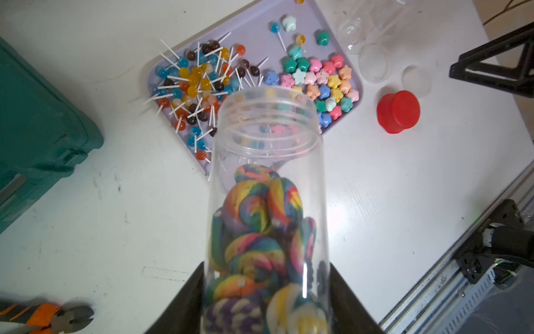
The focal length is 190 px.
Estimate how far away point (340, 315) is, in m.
0.067
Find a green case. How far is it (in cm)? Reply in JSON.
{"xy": [49, 135], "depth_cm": 19.7}
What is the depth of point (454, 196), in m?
0.390
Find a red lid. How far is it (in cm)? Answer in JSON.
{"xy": [405, 103], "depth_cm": 33.1}
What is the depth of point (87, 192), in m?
0.248
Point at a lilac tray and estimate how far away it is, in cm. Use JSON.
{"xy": [249, 22], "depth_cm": 30.0}
